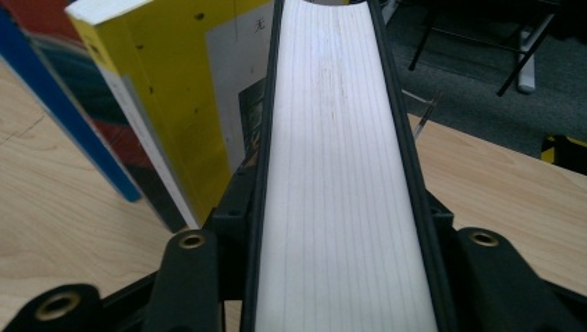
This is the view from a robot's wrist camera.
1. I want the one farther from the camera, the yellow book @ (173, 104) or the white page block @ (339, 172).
The yellow book
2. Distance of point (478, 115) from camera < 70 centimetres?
No
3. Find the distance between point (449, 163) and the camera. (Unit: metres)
0.356 metres
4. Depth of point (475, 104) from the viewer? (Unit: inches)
54.5 inches
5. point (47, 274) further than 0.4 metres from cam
No
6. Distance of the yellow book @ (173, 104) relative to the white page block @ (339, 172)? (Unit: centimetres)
9.6 centimetres
